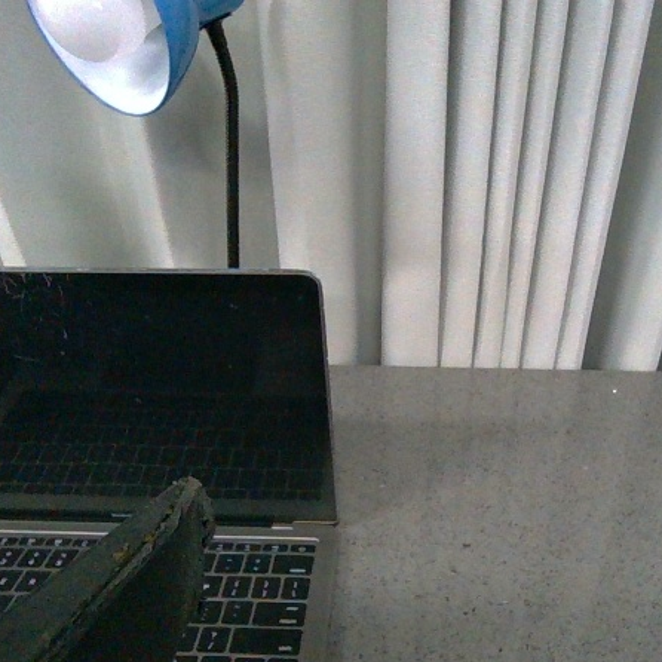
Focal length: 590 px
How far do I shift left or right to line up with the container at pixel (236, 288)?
no container in view

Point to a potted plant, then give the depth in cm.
not visible

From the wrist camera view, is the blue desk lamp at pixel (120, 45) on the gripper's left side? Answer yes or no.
yes

